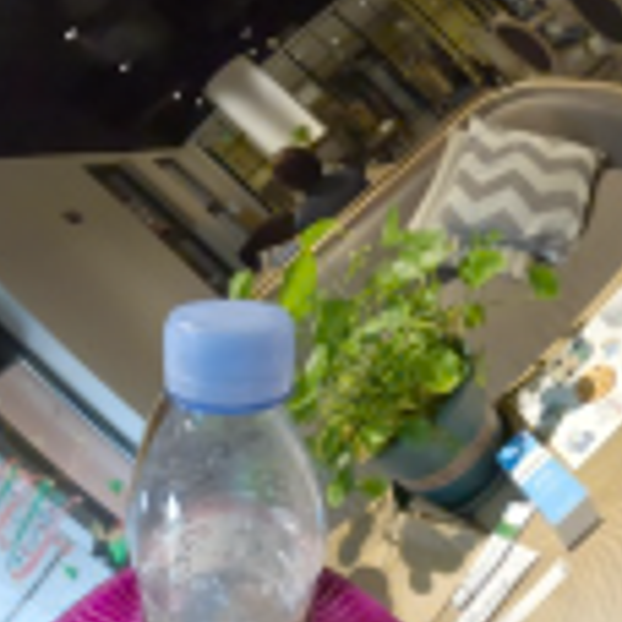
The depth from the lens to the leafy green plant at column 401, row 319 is 0.37 m.
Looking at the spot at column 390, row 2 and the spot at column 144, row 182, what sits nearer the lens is the spot at column 144, row 182.
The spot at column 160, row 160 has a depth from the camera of 5.35 m.
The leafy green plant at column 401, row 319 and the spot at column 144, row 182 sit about 4.50 m from each other.
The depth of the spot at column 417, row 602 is 0.35 m.
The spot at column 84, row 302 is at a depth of 1.95 m.
